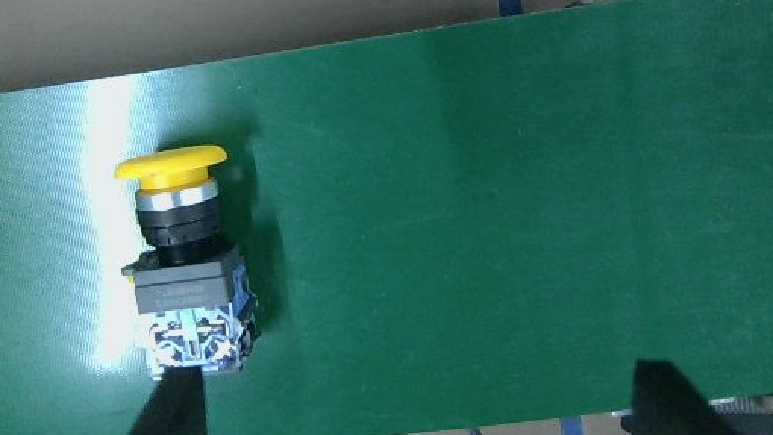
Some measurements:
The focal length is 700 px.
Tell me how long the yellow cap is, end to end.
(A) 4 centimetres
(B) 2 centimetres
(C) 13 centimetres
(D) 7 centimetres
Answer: (A)
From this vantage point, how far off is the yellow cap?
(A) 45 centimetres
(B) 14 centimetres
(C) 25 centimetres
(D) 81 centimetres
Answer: (C)
